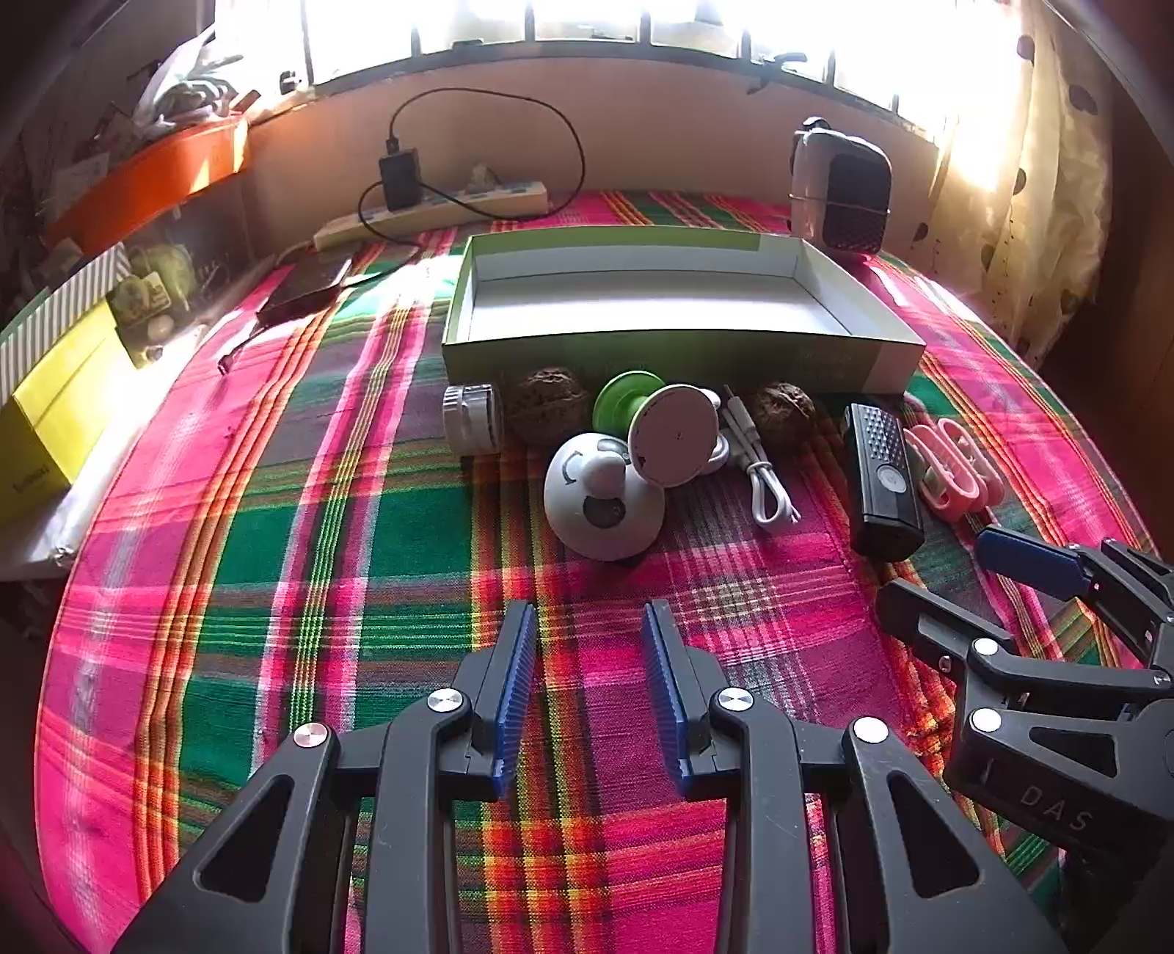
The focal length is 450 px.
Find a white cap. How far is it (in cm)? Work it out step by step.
Pixel: (470, 405)
Opposite edges: (469, 385), (475, 455)
Size in the image = √((475 - 469)² + (455 - 385)²) = 70 px
Physical size ≈ 2.6 cm
Distance from the camera = focal length × physical size / size in the image = 450 × 2.6 / 70 = 16.7 cm
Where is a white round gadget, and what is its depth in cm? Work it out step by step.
Pixel: (674, 425)
Opposite edges: (673, 384), (673, 486)
Size in the image = 486 - 384 = 102 px
Physical size ≈ 3.3 cm
Distance from the camera = focal length × physical size / size in the image = 450 × 3.3 / 102 = 14.6 cm
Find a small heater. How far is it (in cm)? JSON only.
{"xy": [841, 180], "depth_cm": 27.7}
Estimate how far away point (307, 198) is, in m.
0.40
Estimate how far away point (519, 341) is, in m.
0.16
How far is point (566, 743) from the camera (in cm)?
10.7
